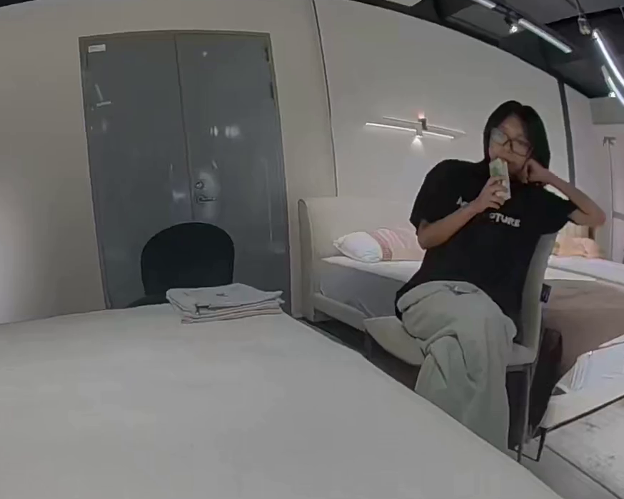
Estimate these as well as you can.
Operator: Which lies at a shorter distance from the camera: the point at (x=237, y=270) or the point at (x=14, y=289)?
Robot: the point at (x=14, y=289)
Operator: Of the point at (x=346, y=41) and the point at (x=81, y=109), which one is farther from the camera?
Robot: the point at (x=346, y=41)
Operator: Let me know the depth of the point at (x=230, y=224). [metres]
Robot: about 3.08 m
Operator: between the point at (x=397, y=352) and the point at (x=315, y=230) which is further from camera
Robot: the point at (x=315, y=230)
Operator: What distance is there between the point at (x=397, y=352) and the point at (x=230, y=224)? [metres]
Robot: about 2.14 m
